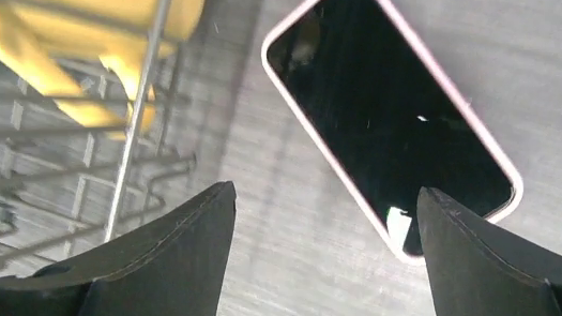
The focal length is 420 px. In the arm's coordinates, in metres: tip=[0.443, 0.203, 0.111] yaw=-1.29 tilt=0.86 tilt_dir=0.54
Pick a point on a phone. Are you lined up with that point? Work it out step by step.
Phone: at (389, 120)
Where the gripper would land if lowered vertically: (369, 171)
Gap right in the picture ≈ 0.010 m
Gap up in the picture ≈ 0.027 m
Picture right, in the arm's axes = (cos(yaw), sin(yaw)) = (cos(-1.29), sin(-1.29)) = (0.277, -0.961)
Picture up, in the arm's axes = (-sin(yaw), cos(yaw)) = (0.961, 0.277)
Move = gap right · picture right + gap up · picture up = 0.010 · (0.277, -0.961) + 0.027 · (0.961, 0.277) = (0.029, -0.002) m
New position = tip + move = (0.443, 0.203) + (0.029, -0.002) = (0.472, 0.201) m
Length of the move = √(0.029² + (-0.002)²) = 0.029 m
Lined up (within 0.02 m)? 0.029 ≥ 0.02, so no
